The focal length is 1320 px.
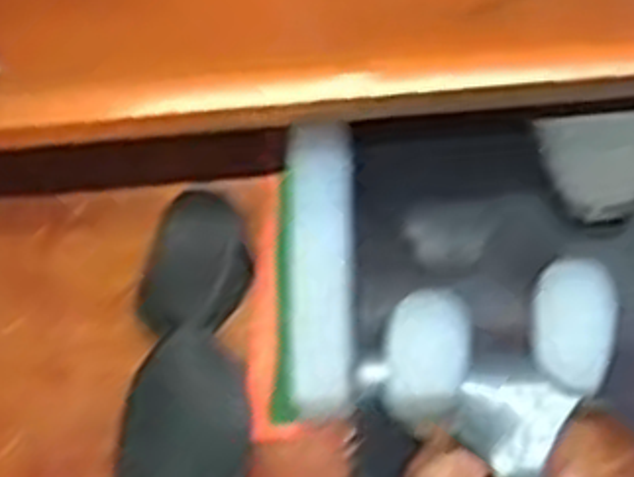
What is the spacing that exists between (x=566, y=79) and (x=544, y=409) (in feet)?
0.549

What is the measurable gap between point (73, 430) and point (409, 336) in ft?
0.609

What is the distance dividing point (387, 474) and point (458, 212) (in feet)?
0.474

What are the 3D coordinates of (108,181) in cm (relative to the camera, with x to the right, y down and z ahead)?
(-12.1, -3.3, 80.1)

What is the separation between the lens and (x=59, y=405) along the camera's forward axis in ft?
2.362

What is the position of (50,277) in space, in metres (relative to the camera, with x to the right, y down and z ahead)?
(-0.148, 0.023, 0.767)

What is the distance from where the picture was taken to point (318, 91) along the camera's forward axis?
63.5 cm

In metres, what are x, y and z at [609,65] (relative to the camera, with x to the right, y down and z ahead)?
(0.141, -0.084, 0.628)

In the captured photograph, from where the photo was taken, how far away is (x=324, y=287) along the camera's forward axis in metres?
0.688

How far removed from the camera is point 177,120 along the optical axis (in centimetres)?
66.8

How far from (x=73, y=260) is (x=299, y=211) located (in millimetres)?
138

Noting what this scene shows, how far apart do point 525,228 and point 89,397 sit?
0.248 m

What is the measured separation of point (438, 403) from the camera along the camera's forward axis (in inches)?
26.35

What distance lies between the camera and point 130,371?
721mm

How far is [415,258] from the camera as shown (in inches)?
27.70

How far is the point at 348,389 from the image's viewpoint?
0.672 metres

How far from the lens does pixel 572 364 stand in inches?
26.19
